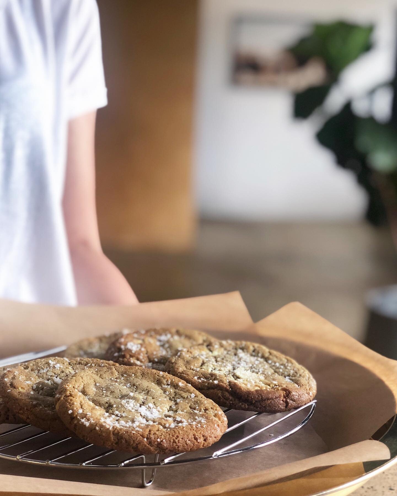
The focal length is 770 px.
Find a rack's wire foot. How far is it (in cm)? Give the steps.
Pixel: (152, 476)
Edge pixels: (144, 487), (156, 455)
Apparent span = sqrt((156 - 144)^2 + (487 - 455)^2) = 34 px
Actual span ≈ 2.0 cm
Depth = focal length * actual span / apparent span = 770 * 2.0 / 34 = 45.3 cm
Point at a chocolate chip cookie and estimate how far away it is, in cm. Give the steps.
Pixel: (138, 410)
Edge pixels: (56, 396), (226, 425)
Apparent span = sqrt((226 - 56)^2 + (425 - 396)^2) = 172 px
Actual span ≈ 10.1 cm
Depth = focal length * actual span / apparent span = 770 * 10.1 / 172 = 45.2 cm
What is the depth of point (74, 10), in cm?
59.7
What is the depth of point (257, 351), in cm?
53.3
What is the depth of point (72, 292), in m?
0.663
